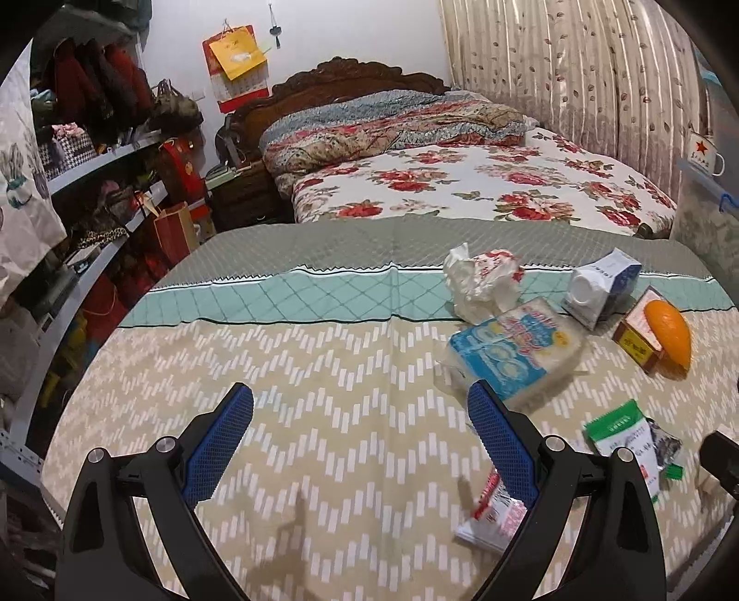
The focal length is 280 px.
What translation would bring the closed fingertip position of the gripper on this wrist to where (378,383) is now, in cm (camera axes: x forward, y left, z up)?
(7.7, -1.2, -2.0)

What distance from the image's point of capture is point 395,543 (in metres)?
0.120

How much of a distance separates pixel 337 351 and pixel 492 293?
13.6 centimetres

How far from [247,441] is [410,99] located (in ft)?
6.781

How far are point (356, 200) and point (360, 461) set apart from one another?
68.0 centimetres

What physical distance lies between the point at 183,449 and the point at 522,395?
17.9 cm

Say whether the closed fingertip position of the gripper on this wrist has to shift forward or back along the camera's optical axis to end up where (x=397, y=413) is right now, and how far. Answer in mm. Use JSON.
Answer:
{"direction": "forward", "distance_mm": 57}

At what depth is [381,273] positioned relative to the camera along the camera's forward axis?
1.038ft

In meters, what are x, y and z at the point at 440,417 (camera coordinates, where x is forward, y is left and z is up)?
(0.180, -0.054, -0.073)

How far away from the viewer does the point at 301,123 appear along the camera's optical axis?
1.415 meters

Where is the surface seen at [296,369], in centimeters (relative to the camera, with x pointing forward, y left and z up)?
(22.6, 5.4, -4.8)

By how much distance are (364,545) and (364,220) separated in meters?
0.429

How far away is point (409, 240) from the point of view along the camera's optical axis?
1.223ft

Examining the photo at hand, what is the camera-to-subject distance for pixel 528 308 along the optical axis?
19.4 cm

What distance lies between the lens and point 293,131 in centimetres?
135.6

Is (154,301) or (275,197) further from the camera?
(275,197)

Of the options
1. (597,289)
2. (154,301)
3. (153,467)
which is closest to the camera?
(153,467)

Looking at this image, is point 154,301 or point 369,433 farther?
point 154,301

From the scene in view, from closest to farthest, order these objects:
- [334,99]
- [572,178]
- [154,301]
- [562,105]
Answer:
[154,301] < [572,178] < [562,105] < [334,99]

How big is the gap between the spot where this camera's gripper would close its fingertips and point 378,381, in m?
0.082

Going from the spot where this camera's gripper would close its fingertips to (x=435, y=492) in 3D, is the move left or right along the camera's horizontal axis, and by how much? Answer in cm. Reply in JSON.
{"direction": "right", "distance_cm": 4.5}

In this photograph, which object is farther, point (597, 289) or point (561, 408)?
point (597, 289)

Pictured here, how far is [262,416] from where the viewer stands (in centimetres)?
19.6

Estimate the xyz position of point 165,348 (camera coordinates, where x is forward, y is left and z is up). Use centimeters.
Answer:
(26.2, 22.3, -4.3)

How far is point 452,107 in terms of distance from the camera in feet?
4.371

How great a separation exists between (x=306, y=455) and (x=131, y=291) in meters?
1.347

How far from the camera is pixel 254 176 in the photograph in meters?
1.468
